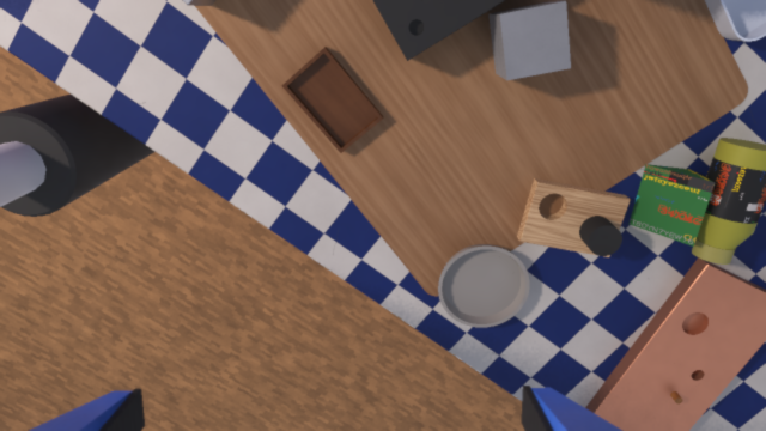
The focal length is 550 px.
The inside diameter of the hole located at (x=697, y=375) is 1.2 centimetres.
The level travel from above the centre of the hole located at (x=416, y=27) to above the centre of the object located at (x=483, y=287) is 23.2 centimetres.
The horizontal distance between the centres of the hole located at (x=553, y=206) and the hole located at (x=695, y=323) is 18.0 centimetres.
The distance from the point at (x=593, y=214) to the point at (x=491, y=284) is 10.8 centimetres.
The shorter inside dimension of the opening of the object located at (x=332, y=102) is 4.0 centimetres.
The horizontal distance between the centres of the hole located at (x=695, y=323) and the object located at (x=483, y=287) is 19.8 centimetres.
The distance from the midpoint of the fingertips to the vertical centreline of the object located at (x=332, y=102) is 3.5 centimetres.
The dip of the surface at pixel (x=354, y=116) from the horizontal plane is 0 degrees.
